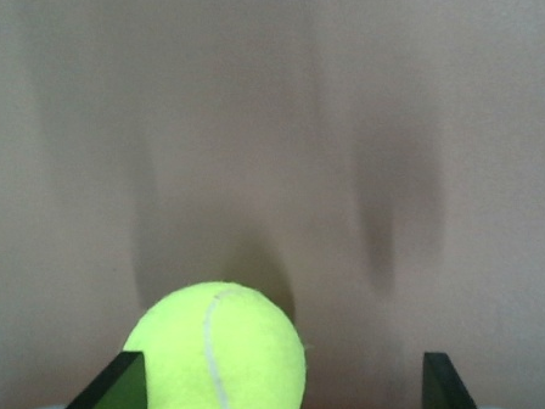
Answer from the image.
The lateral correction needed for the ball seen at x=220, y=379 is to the left.
